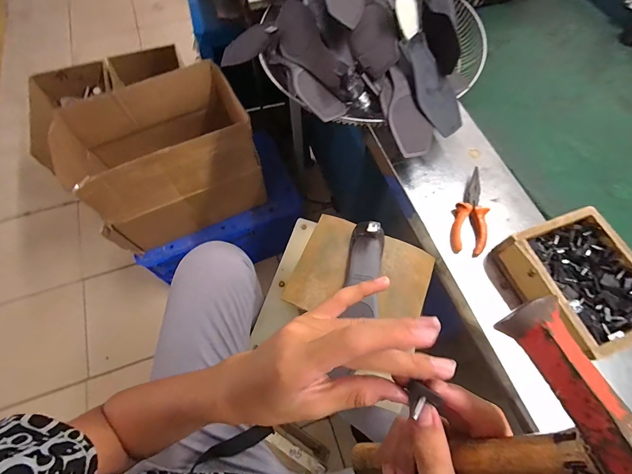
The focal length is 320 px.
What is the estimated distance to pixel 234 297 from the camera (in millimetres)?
485

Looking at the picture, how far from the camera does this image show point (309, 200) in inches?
51.86

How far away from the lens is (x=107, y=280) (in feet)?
4.153

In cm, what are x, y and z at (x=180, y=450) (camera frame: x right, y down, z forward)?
(-19.1, 30.1, 44.5)

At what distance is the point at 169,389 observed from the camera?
311 millimetres

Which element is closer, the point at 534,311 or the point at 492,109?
the point at 534,311

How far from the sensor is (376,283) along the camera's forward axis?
0.801 feet

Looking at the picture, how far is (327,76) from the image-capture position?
51.7 centimetres

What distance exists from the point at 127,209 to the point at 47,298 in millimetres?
867

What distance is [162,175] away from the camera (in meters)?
0.824

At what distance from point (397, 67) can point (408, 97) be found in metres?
0.053

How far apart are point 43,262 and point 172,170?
3.277 feet

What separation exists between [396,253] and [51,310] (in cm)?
155.9

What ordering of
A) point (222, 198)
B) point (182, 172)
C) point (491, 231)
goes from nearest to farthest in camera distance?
point (491, 231), point (182, 172), point (222, 198)

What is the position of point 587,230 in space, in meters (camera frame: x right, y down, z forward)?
(0.403, -0.009, 0.473)

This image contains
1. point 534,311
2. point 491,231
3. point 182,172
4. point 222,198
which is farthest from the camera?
point 222,198

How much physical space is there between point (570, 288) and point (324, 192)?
1.014 m

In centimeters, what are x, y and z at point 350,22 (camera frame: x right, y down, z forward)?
(5.6, -34.3, 51.6)

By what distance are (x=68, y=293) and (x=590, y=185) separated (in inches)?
70.04

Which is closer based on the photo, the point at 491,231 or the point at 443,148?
the point at 491,231

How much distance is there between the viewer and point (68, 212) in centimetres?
139.3

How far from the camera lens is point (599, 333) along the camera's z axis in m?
0.404

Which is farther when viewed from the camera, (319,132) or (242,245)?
(319,132)
